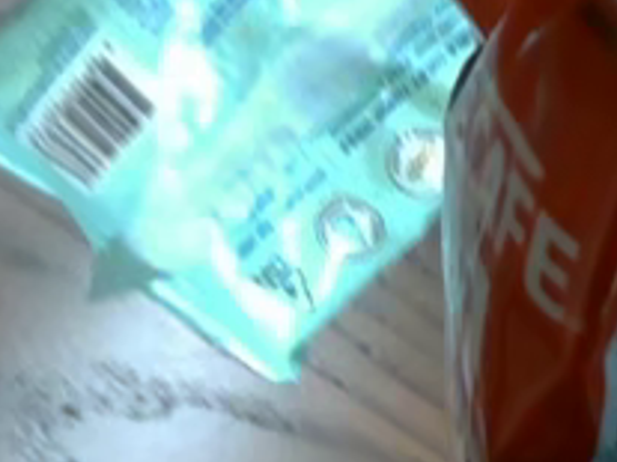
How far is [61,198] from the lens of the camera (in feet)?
0.628

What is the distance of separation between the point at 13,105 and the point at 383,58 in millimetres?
65

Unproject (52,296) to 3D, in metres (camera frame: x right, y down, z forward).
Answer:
(-0.050, 0.013, 0.212)

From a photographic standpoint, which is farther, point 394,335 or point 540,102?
point 394,335

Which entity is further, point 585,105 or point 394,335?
point 394,335

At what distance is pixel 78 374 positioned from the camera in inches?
8.66

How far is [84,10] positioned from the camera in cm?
16.8

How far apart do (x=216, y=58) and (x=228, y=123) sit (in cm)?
1.2

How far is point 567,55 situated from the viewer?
6.3 centimetres

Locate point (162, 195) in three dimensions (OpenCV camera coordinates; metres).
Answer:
(-0.025, -0.007, 0.179)

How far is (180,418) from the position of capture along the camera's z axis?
0.223 metres

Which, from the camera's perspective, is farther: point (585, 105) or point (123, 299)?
point (123, 299)

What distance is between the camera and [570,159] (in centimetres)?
6.0

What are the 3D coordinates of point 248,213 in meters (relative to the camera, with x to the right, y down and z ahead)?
(-0.010, -0.003, 0.177)

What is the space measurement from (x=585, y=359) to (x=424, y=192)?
111 millimetres

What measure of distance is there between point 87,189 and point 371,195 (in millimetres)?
51

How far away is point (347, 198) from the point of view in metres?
0.172

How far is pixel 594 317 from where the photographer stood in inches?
2.33

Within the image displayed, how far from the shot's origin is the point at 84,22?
0.168 metres

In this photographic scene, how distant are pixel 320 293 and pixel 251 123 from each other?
3.5 cm
